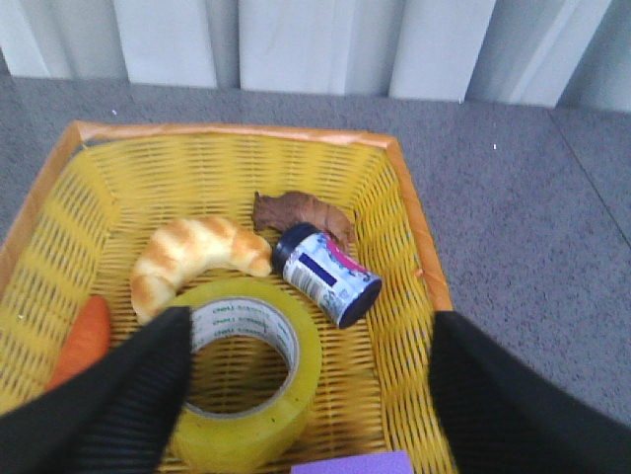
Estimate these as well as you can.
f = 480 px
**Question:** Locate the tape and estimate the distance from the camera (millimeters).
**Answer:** (307, 359), 298 millimetres

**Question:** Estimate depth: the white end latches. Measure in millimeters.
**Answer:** Not in view

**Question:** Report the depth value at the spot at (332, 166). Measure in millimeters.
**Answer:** Approximately 447 millimetres

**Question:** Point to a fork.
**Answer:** Not in the image

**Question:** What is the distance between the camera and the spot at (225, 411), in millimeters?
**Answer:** Approximately 325 millimetres

